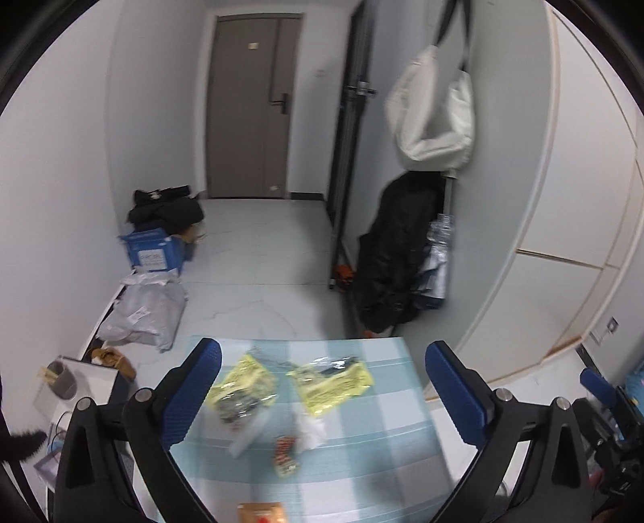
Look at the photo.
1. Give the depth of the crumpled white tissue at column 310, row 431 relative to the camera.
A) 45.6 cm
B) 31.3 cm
B)
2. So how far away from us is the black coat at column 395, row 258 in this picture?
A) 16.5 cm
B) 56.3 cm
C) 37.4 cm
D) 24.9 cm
B)
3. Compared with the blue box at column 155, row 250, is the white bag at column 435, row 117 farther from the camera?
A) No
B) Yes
A)
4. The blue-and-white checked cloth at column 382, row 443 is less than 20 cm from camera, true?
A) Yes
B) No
B)
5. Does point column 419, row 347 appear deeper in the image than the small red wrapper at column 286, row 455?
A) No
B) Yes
B)
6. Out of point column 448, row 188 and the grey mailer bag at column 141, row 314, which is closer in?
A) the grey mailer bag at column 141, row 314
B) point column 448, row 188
B)
